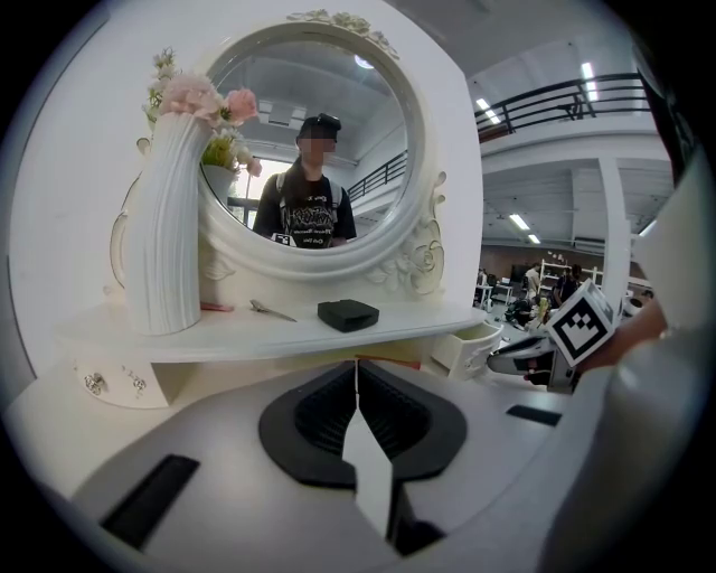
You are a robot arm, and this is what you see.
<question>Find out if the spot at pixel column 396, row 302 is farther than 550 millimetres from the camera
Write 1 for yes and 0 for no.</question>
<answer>0</answer>
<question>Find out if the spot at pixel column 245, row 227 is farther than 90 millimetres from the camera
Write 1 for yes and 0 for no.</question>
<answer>1</answer>
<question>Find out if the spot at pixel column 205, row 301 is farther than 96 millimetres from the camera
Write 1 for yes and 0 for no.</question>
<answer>1</answer>
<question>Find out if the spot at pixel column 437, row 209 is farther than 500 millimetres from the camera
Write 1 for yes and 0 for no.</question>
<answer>0</answer>
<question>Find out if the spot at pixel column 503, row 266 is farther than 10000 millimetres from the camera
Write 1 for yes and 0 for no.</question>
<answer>0</answer>
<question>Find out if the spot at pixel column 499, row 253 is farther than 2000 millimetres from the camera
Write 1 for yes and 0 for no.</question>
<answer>1</answer>
